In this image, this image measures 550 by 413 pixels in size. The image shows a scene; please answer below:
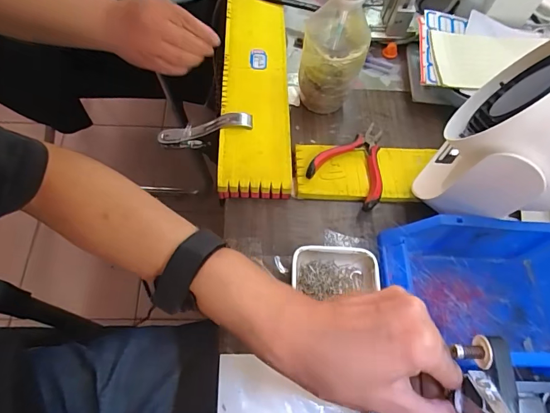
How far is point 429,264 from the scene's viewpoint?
416mm

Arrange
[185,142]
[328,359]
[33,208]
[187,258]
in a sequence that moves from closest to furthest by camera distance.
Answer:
1. [328,359]
2. [187,258]
3. [33,208]
4. [185,142]

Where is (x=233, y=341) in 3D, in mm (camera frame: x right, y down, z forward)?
(-38, 122, 366)

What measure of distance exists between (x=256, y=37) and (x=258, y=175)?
0.23 metres

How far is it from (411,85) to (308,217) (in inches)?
9.97

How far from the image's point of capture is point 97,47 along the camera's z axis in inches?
18.81

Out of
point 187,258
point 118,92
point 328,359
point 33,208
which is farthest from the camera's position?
point 118,92

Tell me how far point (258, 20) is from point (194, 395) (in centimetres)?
48.6

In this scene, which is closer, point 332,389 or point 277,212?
point 332,389

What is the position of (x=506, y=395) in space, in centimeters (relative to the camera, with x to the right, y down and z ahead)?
(13.7, 11.1, 24.5)

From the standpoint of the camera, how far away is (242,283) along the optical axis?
0.912ft

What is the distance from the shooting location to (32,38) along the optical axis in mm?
483

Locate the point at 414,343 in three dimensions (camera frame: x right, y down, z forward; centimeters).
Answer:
(8.1, 7.8, 23.5)

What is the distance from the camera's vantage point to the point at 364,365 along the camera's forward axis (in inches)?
9.79

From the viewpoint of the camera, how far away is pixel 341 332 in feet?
0.85

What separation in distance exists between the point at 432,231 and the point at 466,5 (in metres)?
0.36

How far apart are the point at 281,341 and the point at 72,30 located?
17.34 inches

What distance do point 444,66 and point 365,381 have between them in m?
0.46

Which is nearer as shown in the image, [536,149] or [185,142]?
[536,149]

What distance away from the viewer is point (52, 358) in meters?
0.45

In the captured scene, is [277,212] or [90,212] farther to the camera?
[277,212]

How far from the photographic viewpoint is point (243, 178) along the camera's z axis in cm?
42.0

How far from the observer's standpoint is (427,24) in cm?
50.8
